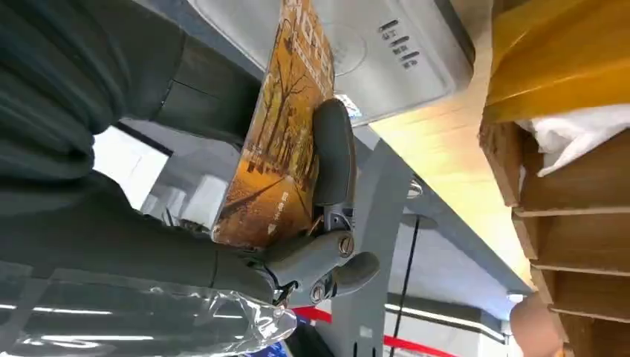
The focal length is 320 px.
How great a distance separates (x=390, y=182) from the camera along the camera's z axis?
137.0 cm

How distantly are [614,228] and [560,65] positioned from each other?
0.062 m

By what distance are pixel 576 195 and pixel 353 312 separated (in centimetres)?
109.7

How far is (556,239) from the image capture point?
0.121m

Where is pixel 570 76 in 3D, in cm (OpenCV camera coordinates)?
(7.2, -2.9, 9.0)

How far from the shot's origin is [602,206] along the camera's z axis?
9.5 centimetres

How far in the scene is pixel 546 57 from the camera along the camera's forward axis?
3.87 inches

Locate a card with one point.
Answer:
(275, 149)

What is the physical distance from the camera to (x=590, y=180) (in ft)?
0.328

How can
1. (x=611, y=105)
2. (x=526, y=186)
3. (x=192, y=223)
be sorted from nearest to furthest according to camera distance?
(x=611, y=105) < (x=526, y=186) < (x=192, y=223)

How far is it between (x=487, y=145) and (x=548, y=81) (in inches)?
0.95

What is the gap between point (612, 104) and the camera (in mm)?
84

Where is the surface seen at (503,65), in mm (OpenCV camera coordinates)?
(66, -40, 112)

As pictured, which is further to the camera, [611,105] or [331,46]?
[331,46]

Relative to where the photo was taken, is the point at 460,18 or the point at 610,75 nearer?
the point at 610,75

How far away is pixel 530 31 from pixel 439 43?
0.099 ft

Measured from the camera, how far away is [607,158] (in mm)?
99

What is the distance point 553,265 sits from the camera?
115 mm
